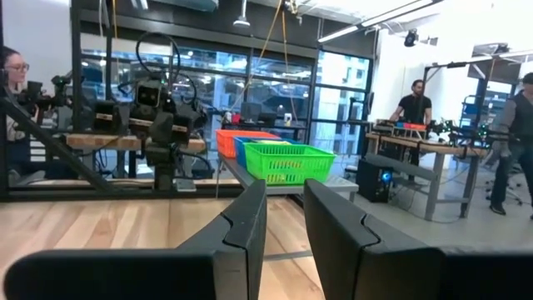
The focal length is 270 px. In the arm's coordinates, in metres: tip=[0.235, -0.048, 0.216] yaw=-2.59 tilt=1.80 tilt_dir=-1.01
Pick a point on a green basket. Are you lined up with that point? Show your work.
Green basket: pixel (281, 163)
Where the gripper would land, going straight down: below the image
Error right in the image ≈ 0.023 m
Error up in the image ≈ 0.353 m
Image right, in the arm's axes = (cos(yaw), sin(yaw)) = (cos(-2.59), sin(-2.59)) = (-0.852, -0.524)
Image up, in the arm's axes = (-sin(yaw), cos(yaw)) = (0.524, -0.852)
Move = error right × image right + error up × image up = 0.023 × (-0.852, -0.524) + 0.353 × (0.524, -0.852) = (0.165, -0.313) m
Target = tip + move = (0.235, -0.048) + (0.165, -0.313) = (0.400, -0.361) m
Distance to move = √(0.165² + (-0.313)²) = 0.354 m
Lined up (within 0.02 m)? 0.354 ≥ 0.02, so no
